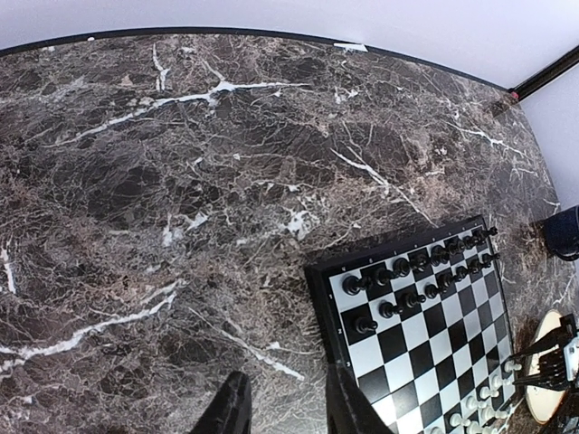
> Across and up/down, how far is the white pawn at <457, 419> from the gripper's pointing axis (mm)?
Right by 193 mm / down by 224 mm
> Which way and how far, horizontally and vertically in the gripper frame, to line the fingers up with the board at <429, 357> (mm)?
Right by 150 mm / down by 158 mm
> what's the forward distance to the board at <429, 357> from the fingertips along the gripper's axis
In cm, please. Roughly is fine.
13 cm
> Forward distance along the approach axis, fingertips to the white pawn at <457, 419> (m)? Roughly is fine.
0.08 m
